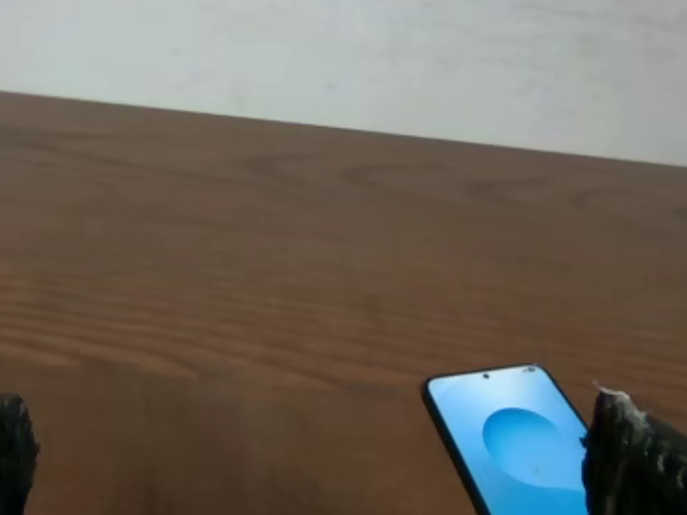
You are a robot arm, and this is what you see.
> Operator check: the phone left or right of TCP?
Right
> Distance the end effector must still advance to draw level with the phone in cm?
15.9cm
